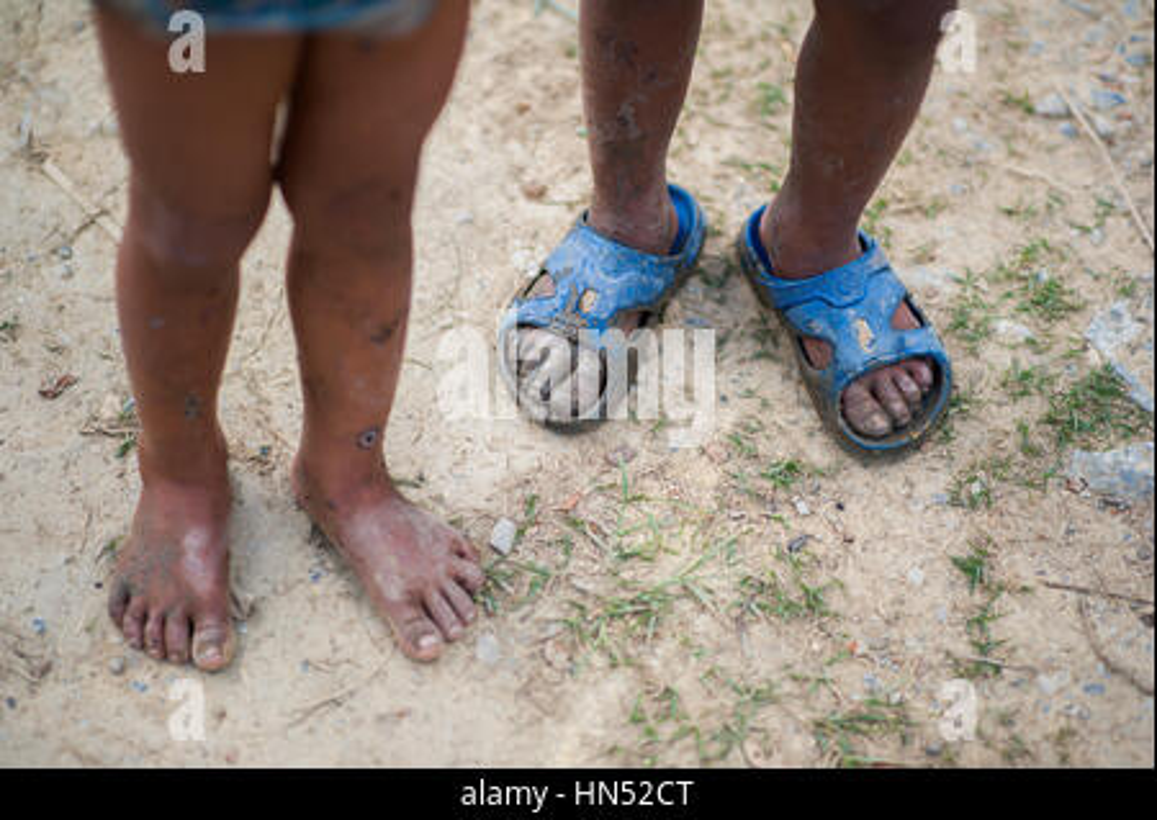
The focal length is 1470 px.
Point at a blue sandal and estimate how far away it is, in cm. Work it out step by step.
Location: (852, 332)
Edge pixels: (749, 219), (934, 425)
Span in pixels = √((934 - 749)² + (425 - 219)²) = 277 px
Physical span ≈ 14.5 cm
Distance = focal length × physical span / span in pixels = 1470 × 14.5 / 277 = 76.9 cm
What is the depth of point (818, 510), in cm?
74.7
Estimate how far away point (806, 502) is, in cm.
74.9
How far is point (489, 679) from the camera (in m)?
0.685
